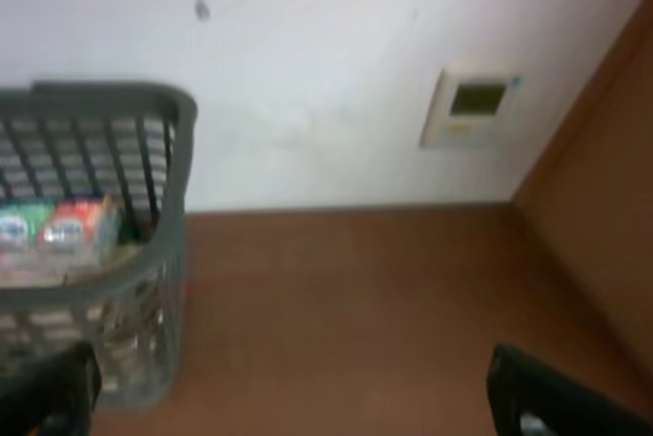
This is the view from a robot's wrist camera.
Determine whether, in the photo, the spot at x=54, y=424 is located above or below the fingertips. below
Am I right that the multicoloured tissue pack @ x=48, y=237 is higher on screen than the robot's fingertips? yes
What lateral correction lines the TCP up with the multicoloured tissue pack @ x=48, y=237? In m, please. left by 0.239 m
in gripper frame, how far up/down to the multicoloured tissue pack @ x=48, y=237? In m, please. down by 0.104 m
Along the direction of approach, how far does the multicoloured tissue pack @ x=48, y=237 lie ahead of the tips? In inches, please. 10.3 in
